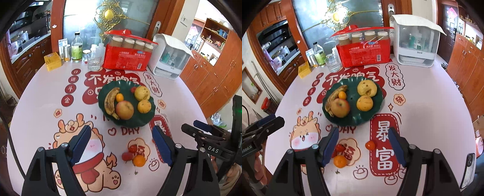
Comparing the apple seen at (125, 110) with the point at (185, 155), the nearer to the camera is the point at (185, 155).
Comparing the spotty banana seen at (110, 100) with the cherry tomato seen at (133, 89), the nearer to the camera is the spotty banana.
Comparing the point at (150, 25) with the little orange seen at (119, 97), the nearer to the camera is the little orange seen at (119, 97).
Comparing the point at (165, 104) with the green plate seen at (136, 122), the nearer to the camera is the green plate seen at (136, 122).
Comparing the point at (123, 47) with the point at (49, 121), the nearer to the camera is the point at (49, 121).
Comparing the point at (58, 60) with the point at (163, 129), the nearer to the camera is the point at (163, 129).
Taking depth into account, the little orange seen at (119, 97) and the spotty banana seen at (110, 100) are 42 millimetres apart.
